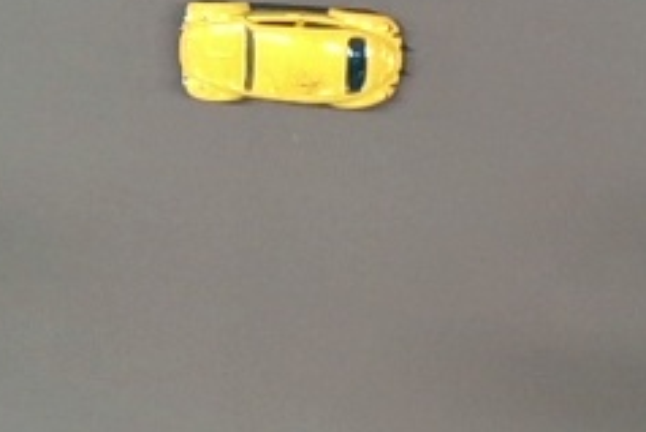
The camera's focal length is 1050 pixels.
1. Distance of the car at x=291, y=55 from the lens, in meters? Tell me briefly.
Looking through the camera, the car at x=291, y=55 is about 0.483 meters away.
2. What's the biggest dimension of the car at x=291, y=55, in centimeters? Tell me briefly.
End to end, the car at x=291, y=55 spans about 10.7 centimeters.
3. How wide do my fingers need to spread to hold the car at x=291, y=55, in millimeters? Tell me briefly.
The true width of the car at x=291, y=55 is 44 millimeters.
